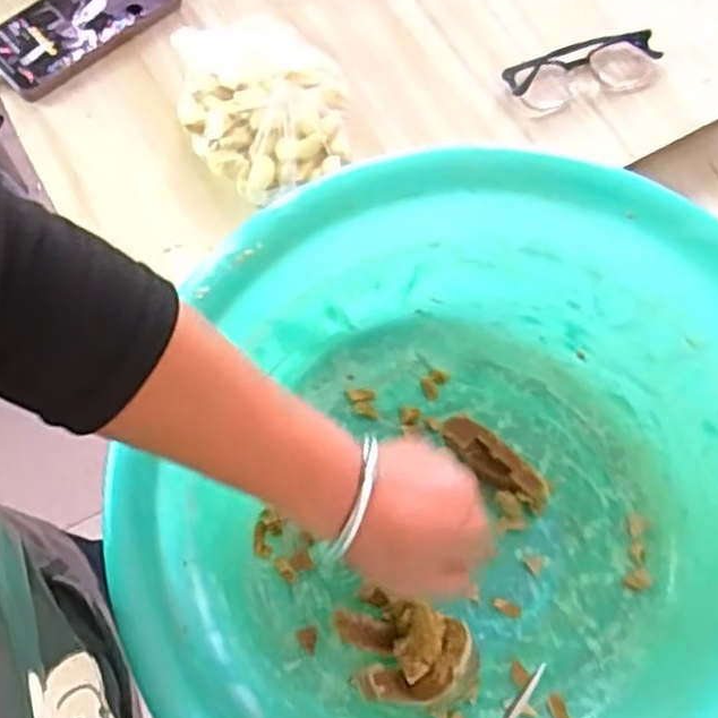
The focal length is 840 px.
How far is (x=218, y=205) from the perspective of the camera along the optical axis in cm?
66.3

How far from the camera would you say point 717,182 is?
718 millimetres

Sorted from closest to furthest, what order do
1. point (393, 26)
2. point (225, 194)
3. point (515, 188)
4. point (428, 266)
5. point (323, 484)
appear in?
point (323, 484)
point (515, 188)
point (428, 266)
point (225, 194)
point (393, 26)

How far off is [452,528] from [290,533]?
0.18 metres

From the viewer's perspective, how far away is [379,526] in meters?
0.44

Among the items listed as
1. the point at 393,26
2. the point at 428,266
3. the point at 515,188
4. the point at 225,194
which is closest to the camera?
the point at 515,188

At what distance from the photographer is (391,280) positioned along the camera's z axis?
59.8cm

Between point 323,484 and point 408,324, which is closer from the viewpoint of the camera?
point 323,484

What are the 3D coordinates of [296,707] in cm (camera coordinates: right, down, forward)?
(-3.9, 21.8, 52.5)

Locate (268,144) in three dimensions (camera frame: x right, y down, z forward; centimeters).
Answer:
(-7.0, -16.6, 64.8)

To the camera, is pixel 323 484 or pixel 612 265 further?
pixel 612 265

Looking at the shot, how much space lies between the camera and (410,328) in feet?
2.13

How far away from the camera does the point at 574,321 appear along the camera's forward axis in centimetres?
61.9

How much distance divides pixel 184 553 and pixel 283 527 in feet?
0.39

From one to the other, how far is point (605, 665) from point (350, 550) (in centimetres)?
24.6

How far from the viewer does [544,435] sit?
2.095 feet

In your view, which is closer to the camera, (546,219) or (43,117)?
(546,219)

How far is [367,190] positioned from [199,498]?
0.22 meters

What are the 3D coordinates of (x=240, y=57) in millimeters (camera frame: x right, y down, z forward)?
(-91, -233, 644)

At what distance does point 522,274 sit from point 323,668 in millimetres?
308

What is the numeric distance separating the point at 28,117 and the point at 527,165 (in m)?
0.42

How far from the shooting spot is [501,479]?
23.30 inches

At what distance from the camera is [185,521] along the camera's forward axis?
506 millimetres
